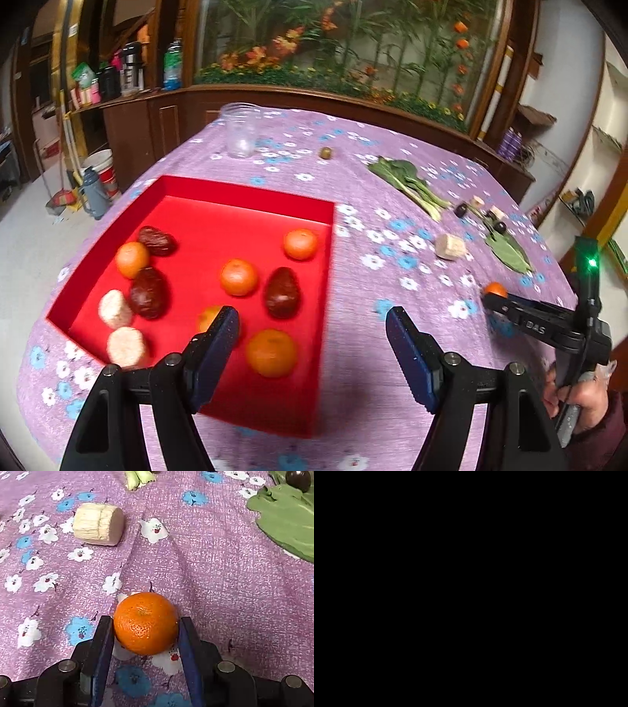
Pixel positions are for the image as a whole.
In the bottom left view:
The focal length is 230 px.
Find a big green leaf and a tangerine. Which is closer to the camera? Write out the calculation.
Big green leaf: pixel (310, 525), depth ≈ 14.9 cm
Tangerine: pixel (146, 623), depth ≈ 10.6 cm
Compare the depths: 10.6 < 14.9
Closer to the camera: tangerine
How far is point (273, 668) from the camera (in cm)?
10.3
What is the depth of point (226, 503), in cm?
18.8
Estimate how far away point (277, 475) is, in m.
0.20
